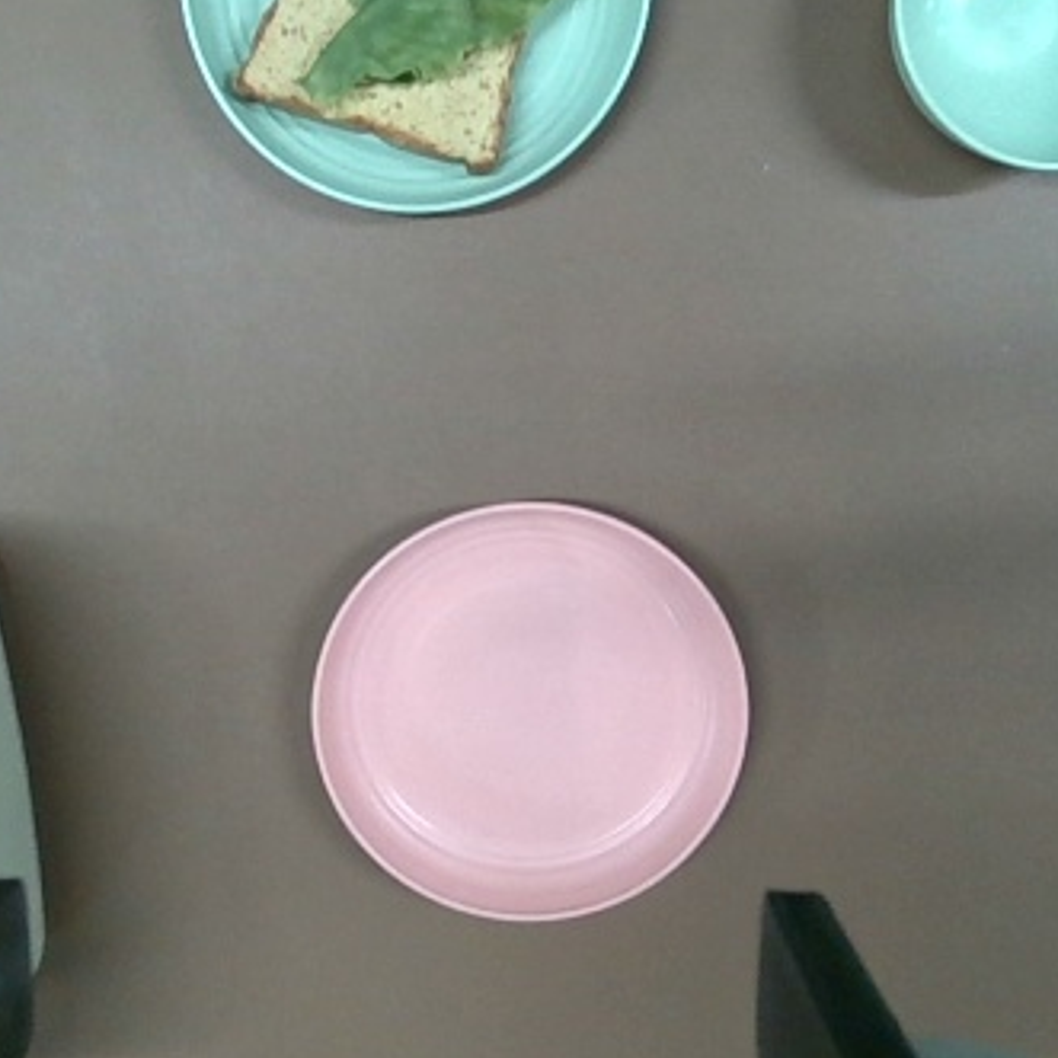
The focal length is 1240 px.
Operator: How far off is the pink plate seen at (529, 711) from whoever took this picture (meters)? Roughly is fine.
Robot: 0.58 m
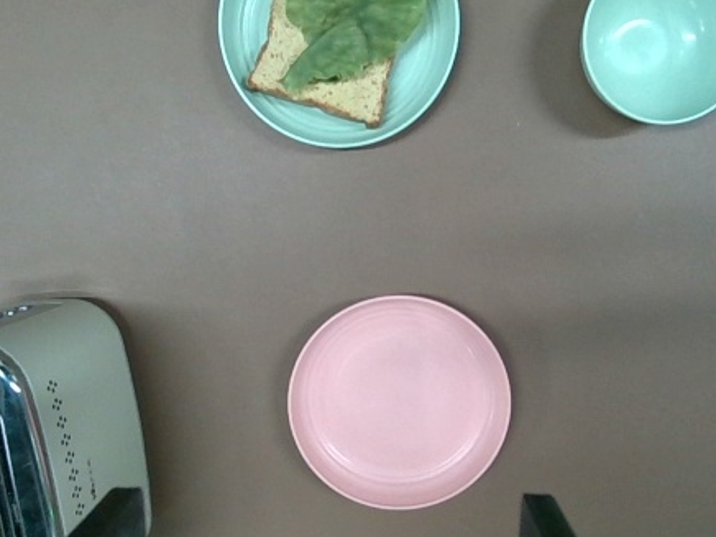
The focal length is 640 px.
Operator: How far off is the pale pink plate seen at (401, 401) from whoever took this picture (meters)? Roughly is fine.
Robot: 0.59 m
